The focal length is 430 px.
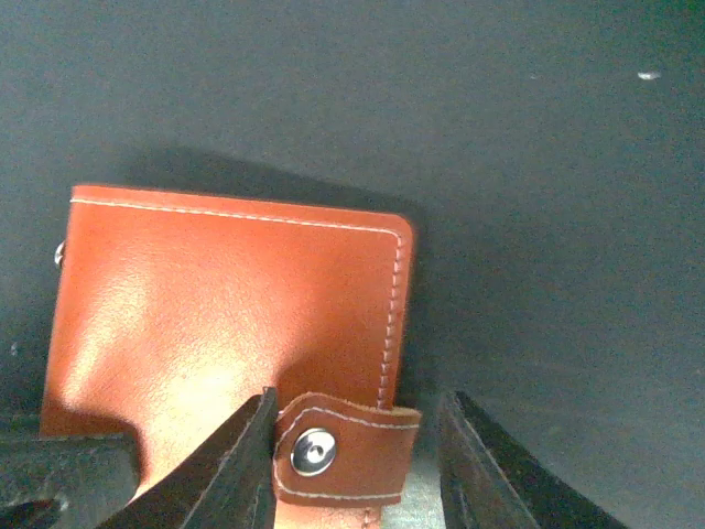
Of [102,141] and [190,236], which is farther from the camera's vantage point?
[102,141]

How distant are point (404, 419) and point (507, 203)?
2.20 inches

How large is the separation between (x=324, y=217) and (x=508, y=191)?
0.147 feet

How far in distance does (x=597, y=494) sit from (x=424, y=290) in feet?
0.211

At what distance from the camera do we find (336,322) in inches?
3.87

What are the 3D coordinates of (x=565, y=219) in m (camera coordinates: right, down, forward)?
(0.052, -0.011, 0.102)

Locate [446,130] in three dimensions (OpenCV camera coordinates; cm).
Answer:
(2.4, -3.3, 10.5)

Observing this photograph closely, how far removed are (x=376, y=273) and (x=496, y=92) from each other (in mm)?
52

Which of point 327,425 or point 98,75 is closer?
point 327,425

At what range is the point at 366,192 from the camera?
0.108 meters

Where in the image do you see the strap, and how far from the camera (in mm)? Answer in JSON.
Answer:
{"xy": [347, 446], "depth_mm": 91}

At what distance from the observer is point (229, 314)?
0.097m

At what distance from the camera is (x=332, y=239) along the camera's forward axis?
9.8cm

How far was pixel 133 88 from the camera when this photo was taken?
0.115 metres

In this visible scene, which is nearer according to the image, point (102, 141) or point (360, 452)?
point (360, 452)

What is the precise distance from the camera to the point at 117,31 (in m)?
0.115

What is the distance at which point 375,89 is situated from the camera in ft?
0.349

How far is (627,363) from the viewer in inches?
3.97
